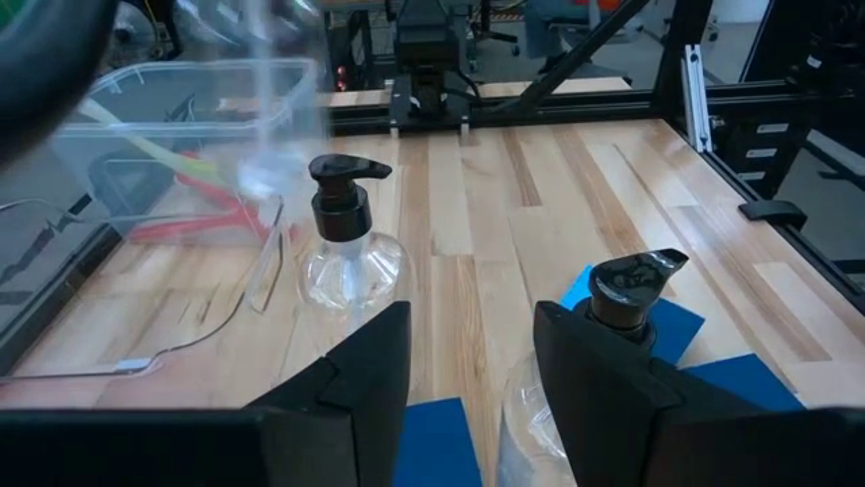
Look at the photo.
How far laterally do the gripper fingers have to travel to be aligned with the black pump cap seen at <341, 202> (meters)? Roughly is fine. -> 0.06 meters left
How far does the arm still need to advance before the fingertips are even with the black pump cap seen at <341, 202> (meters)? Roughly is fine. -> About 0.13 meters
